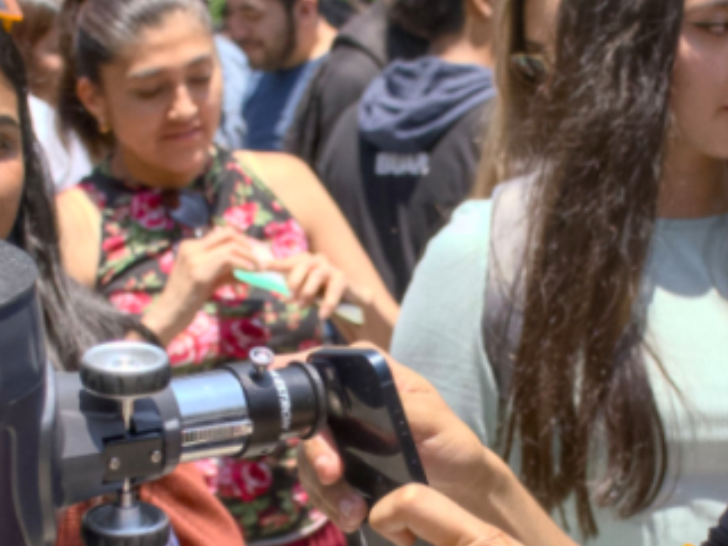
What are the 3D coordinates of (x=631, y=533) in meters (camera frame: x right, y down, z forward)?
(0.39, 0.38, 2.26)

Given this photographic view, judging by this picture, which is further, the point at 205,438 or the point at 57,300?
the point at 57,300

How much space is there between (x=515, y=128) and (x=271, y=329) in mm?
755

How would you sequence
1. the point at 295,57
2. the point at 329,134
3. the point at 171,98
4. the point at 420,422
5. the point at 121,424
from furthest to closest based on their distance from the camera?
1. the point at 295,57
2. the point at 329,134
3. the point at 171,98
4. the point at 420,422
5. the point at 121,424

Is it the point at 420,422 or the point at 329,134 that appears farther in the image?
the point at 329,134

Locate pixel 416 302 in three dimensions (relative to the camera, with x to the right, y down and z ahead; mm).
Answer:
(81, 45, 2415)

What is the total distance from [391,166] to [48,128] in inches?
43.1

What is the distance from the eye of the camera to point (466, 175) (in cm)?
416

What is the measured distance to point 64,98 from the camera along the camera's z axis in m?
3.85

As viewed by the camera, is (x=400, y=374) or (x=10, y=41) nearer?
(x=400, y=374)

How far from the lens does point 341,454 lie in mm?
1410

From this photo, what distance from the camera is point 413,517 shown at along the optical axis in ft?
4.24

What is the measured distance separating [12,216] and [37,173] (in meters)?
0.10

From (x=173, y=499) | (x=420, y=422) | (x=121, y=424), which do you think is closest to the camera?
(x=121, y=424)

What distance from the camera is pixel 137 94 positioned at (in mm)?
3434

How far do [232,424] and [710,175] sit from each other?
4.63 ft

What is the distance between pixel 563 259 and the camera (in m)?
2.30

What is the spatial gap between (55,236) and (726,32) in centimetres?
107

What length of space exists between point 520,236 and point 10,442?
1.38 metres

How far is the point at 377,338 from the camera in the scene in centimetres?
356

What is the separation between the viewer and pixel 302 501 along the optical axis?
318 centimetres

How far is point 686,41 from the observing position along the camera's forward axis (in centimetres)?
234

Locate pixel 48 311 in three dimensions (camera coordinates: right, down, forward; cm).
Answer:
(-45, 5, 233)
